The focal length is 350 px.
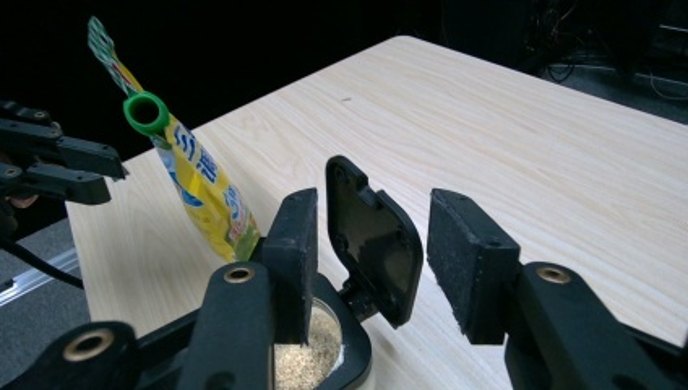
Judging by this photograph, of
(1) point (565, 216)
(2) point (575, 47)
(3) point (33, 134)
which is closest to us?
(3) point (33, 134)

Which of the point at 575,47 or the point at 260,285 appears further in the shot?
the point at 575,47

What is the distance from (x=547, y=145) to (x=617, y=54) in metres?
1.428

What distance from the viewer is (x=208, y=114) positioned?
4.130 feet

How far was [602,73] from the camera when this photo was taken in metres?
1.566

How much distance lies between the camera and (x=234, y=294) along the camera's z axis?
6.3 centimetres

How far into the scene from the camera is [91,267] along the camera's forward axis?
356 mm

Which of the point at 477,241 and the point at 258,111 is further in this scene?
the point at 258,111

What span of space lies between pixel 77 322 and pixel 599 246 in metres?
1.265

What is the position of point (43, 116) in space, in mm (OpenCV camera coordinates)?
(-208, -54, 242)

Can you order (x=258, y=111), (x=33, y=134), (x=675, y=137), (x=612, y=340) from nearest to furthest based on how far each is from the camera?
(x=612, y=340) → (x=33, y=134) → (x=675, y=137) → (x=258, y=111)

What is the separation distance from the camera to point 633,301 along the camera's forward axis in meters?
0.264

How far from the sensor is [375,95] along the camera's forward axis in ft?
1.694

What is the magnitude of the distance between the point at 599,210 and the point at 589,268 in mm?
71

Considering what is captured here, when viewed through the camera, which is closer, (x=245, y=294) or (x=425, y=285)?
(x=245, y=294)

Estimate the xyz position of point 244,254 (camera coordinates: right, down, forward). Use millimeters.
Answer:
(-78, 47, 279)

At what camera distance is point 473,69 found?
1.756 ft

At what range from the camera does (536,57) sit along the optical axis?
60.49 inches

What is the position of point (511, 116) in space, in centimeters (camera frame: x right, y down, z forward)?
(21.2, -9.8, 44.2)

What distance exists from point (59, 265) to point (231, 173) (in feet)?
3.660

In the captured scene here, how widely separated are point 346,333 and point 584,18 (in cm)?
207.5

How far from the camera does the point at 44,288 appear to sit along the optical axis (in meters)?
1.111

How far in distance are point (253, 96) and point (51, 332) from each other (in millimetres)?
977
